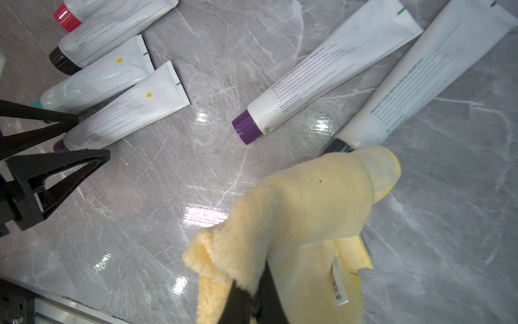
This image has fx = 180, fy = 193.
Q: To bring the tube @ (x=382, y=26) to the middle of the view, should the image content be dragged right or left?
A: Left
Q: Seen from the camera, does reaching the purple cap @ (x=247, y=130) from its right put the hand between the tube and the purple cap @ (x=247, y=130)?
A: Yes
